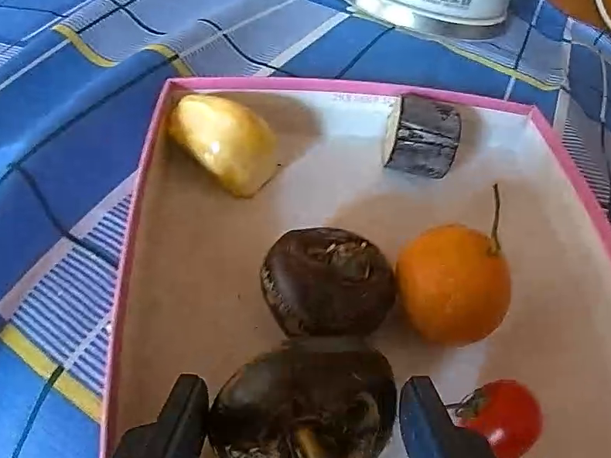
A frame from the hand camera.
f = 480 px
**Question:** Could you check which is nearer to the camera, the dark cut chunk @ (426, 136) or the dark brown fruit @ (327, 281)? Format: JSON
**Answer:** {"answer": "dark brown fruit"}

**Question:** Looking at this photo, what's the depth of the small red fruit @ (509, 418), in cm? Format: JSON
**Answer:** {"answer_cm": 12.7}

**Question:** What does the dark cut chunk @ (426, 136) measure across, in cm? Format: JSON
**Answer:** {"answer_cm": 3.2}

